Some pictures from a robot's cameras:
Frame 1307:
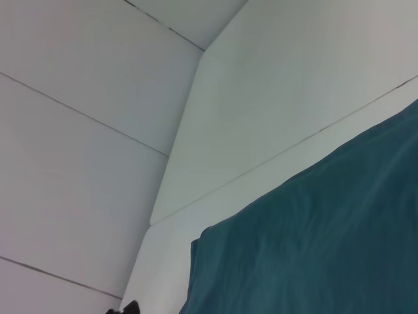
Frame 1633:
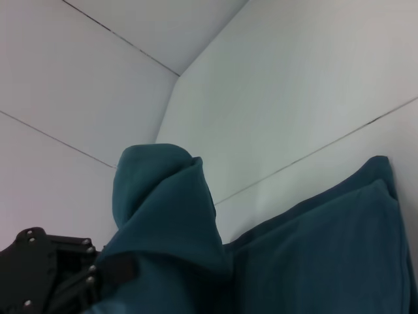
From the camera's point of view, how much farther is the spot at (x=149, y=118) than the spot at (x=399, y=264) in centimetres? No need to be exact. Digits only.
81
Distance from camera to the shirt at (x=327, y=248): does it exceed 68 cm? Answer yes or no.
No.
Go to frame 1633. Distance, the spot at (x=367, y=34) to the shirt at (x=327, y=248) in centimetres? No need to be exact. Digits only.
28
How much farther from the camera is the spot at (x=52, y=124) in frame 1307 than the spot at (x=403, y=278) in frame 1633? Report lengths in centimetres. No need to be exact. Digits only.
65
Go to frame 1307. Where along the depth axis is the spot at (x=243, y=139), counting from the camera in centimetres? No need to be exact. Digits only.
69
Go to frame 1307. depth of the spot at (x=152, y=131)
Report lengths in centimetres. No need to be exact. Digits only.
107
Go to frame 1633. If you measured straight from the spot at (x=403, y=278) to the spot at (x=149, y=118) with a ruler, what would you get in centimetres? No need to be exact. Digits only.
90
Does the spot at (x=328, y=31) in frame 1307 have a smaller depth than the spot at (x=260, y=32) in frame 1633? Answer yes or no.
Yes.
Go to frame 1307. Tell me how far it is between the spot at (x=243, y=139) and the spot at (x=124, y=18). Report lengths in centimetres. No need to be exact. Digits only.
59
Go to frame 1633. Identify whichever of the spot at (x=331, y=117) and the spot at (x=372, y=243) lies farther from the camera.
spot at (x=331, y=117)
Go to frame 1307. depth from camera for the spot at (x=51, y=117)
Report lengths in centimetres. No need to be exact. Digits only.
94
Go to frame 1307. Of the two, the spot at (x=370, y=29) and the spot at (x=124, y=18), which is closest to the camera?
spot at (x=370, y=29)
